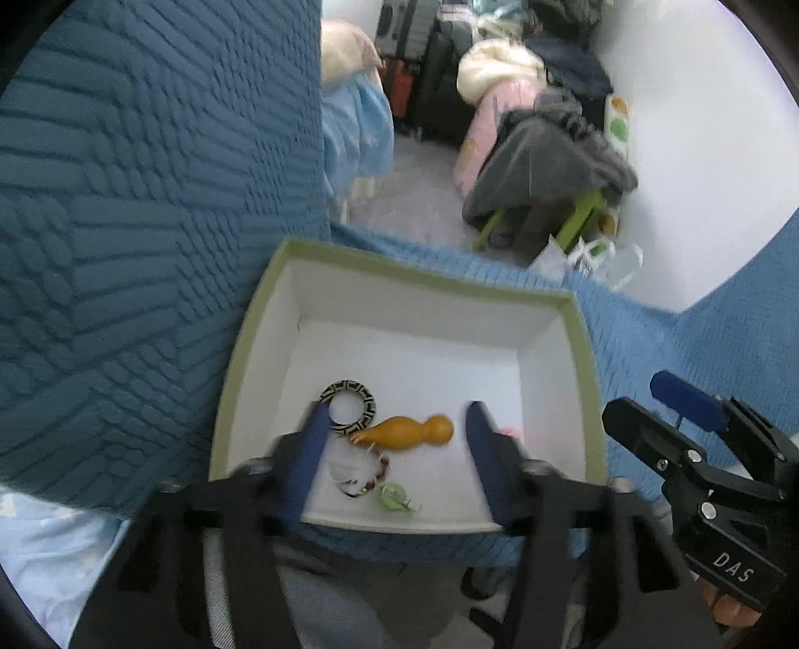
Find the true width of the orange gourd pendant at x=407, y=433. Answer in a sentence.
I'd estimate 2.9 cm.
